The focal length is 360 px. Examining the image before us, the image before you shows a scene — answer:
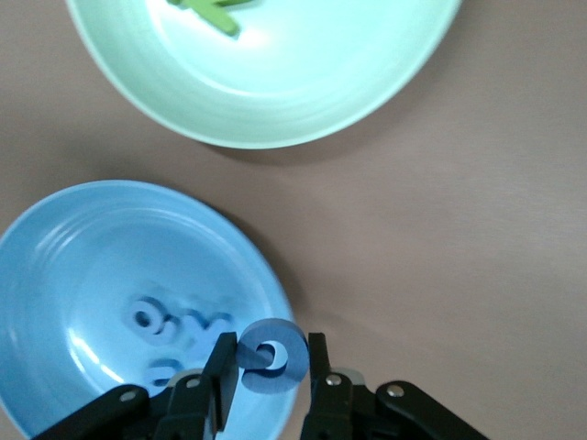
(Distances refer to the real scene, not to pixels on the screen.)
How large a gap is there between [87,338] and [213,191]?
0.137m

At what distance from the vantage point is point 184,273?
22.4 cm

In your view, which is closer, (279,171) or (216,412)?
(216,412)

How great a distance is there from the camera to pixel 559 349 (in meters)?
0.209

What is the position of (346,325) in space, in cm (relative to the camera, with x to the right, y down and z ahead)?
(3.2, 6.6, 22.3)

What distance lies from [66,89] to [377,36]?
190 mm

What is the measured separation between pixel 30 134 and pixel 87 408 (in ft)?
0.655

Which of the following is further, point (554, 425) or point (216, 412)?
point (554, 425)

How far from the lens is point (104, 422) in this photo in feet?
0.315

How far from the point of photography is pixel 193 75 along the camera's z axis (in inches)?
8.03

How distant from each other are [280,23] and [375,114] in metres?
0.073

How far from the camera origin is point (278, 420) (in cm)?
21.6

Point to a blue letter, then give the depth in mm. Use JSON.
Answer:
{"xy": [271, 355], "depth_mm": 145}

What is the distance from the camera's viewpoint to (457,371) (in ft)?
0.716

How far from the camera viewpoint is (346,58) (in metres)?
0.191

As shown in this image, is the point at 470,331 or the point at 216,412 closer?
the point at 216,412

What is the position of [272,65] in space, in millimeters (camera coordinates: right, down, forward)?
(-13, -88, 199)

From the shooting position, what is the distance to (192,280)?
0.224 m
